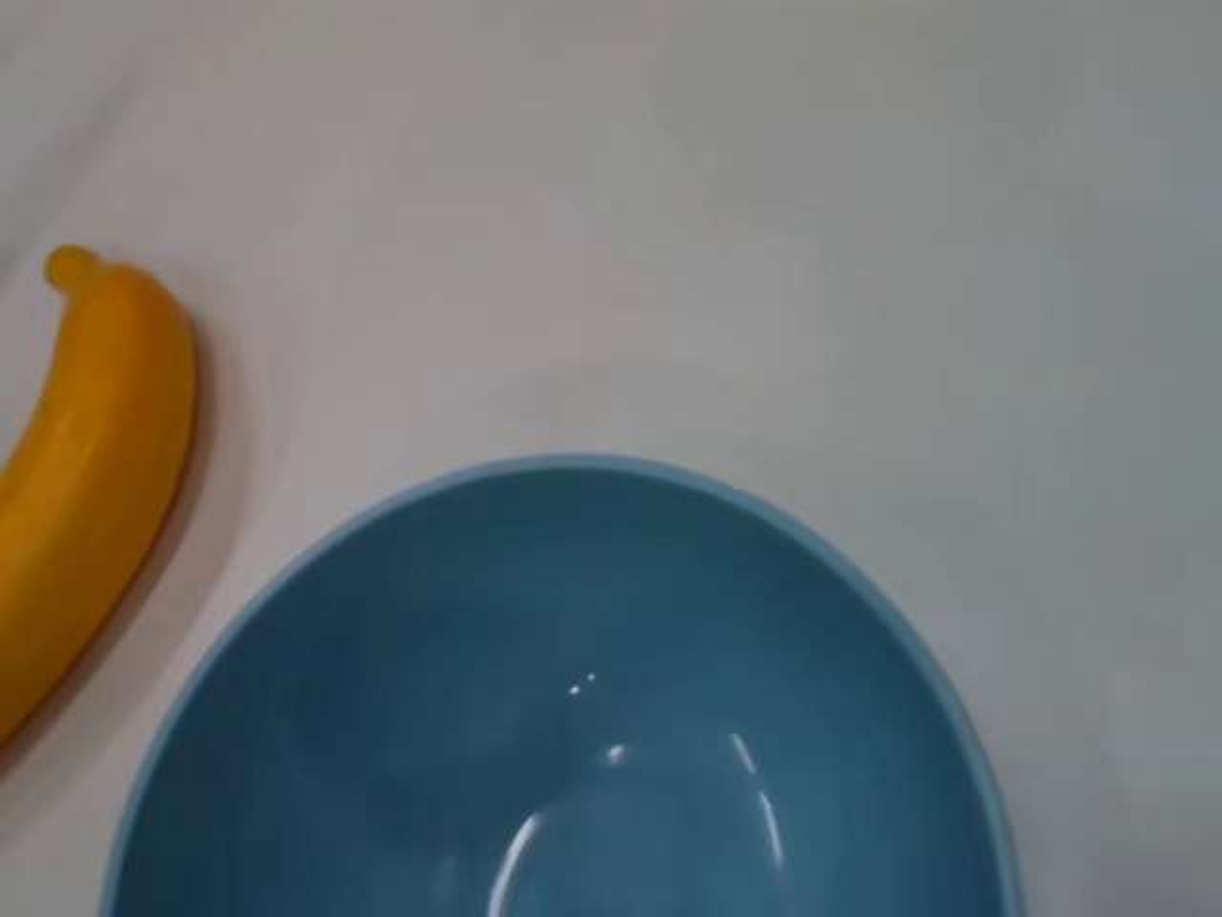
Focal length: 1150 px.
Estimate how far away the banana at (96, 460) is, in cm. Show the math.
True size ≈ 12.1 cm
Opposite edges: (45, 702), (138, 267)
Size in pixels = sqrt((138 - 45)^2 + (702 - 267)^2) = 445 px
Depth = focal length * true size / size in pixels = 1150 * 12.1 / 445 = 31.3 cm
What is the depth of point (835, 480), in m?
0.265
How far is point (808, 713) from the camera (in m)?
0.221
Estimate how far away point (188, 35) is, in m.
0.399
